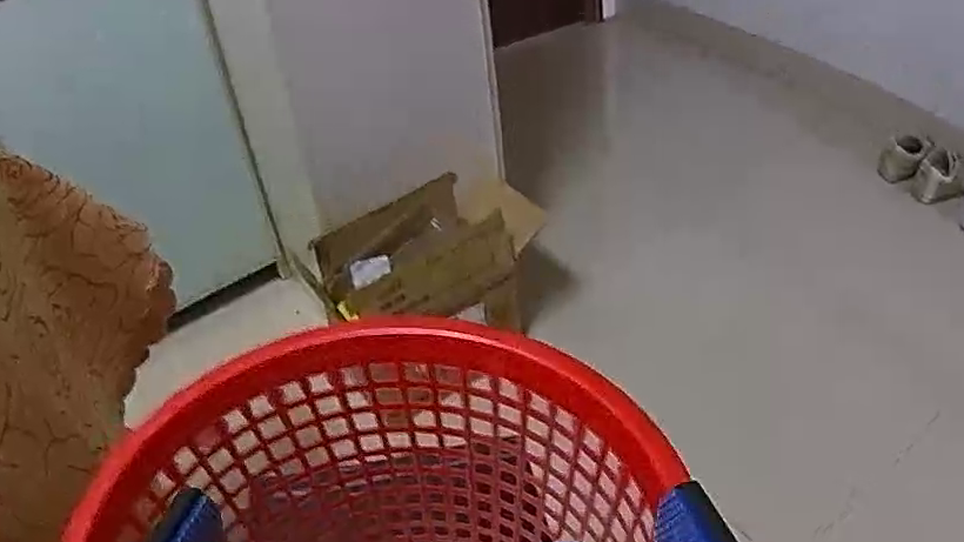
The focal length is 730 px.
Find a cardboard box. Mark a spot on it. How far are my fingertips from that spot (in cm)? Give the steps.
Where the fingertips would meet: pixel (445, 515), depth ≈ 12.9 cm
Cardboard box: pixel (422, 252), depth ≈ 102.9 cm
Forward = object depth - fingertip depth = 102.9 - 12.9 = 90.0 cm
Right of the fingertips ≈ -2.6 cm
Down from the fingertips ≈ -12.7 cm
Distance = √(forward² + right² + down²) = √(90.0² + (-2.6)² + (-12.7)²) = 90.9 cm
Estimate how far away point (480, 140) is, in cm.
110.0
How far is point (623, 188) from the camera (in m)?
1.462
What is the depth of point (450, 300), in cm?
101.9
